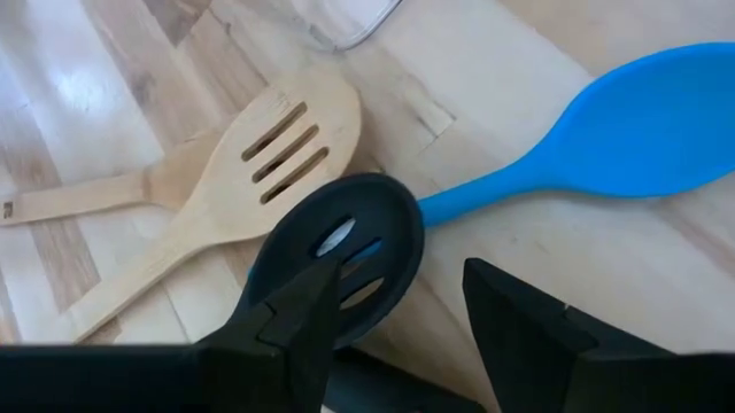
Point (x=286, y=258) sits 142 millimeters from the camera.
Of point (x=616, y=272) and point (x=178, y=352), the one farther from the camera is point (x=616, y=272).
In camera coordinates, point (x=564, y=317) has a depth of 67 millimeters.
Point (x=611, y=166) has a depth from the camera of 116 millimeters.
